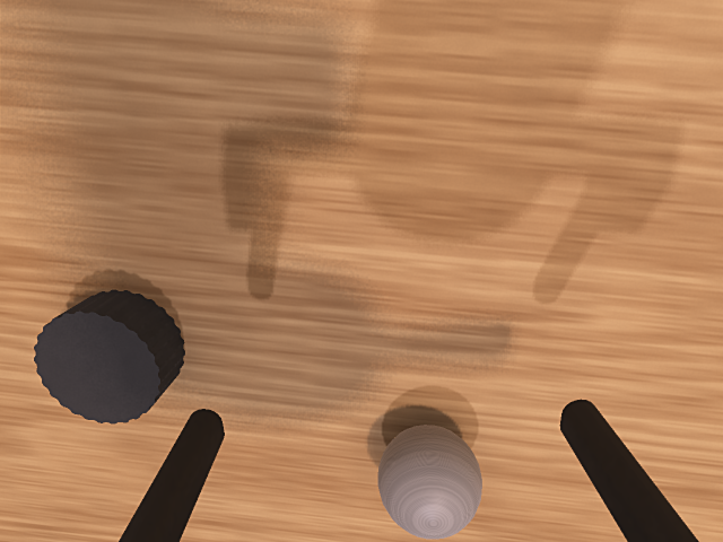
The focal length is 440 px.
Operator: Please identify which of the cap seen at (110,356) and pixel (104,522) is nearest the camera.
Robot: The cap seen at (110,356), it seems.
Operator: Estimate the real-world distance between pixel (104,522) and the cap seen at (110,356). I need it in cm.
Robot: I get 12.4 centimeters.
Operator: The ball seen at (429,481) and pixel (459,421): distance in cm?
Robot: 4.1 centimeters
